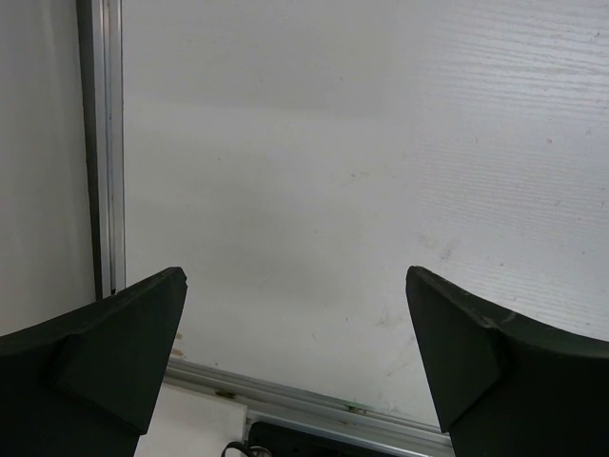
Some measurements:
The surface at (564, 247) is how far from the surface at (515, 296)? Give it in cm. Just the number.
5.1
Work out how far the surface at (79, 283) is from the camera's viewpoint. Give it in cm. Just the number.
41.0
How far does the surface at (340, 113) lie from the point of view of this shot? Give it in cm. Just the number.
27.6
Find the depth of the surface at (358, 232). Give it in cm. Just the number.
30.0
